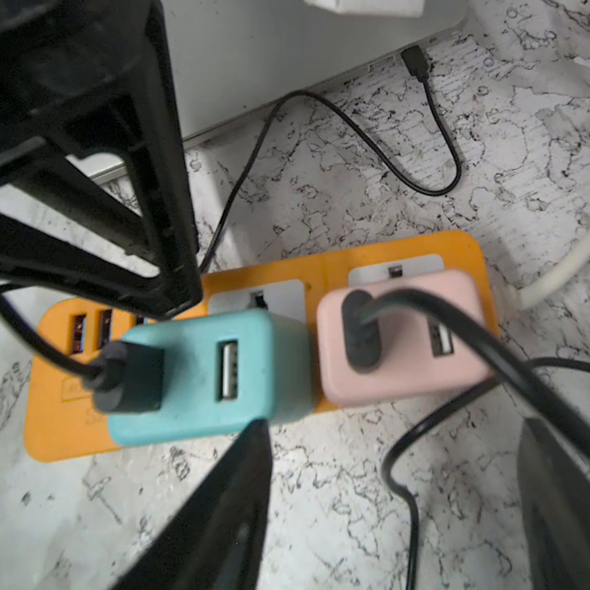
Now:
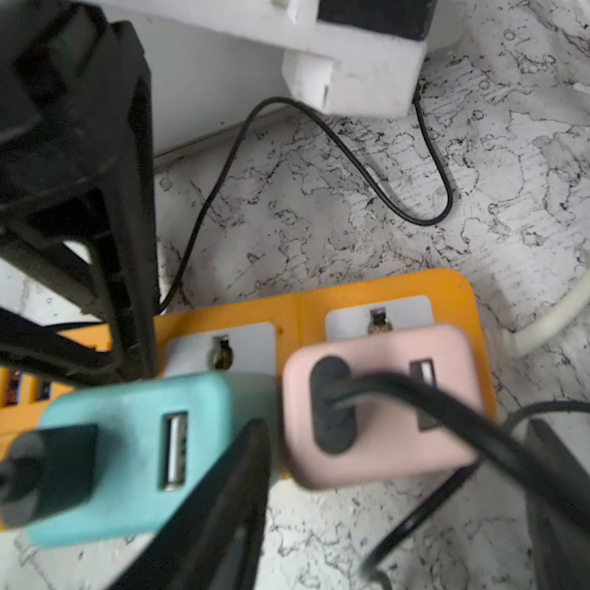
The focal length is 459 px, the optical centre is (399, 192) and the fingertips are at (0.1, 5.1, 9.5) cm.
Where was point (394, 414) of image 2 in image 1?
[412, 337]
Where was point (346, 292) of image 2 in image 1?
[366, 251]
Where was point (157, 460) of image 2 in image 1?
[214, 378]
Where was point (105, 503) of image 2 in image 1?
[173, 410]
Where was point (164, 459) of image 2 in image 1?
[219, 378]
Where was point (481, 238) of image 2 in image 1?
[488, 205]
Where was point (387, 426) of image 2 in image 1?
[407, 350]
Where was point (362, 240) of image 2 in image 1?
[378, 210]
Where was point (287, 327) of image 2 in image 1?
[314, 282]
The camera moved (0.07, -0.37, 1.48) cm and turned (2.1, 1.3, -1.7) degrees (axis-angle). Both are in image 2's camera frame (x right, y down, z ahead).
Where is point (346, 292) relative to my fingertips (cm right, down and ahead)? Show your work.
Same point in image 1: (366, 251)
Lens distortion: small, but non-square pixels can throw off triangulation
Estimated depth ≈ 14.3 cm
Right of the camera ≈ -1.7 cm
Down from the camera ≈ 2.9 cm
From the fingertips = (right, down, depth) - fingertips = (-1.7, 2.9, 14.3) - (0.1, 5.1, 9.5) = (-1.8, -2.2, 4.8) cm
Between the fingers? no
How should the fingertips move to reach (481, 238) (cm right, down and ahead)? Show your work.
Same point in image 1: (488, 205)
Lens distortion: small, but non-square pixels can throw off triangulation
Estimated depth ≈ 18.6 cm
Right of the camera ≈ 3.3 cm
Down from the camera ≈ 1.7 cm
From the fingertips = (right, down, depth) - fingertips = (3.3, 1.7, 18.6) - (0.1, 5.1, 9.5) = (3.2, -3.4, 9.1) cm
Between the fingers? no
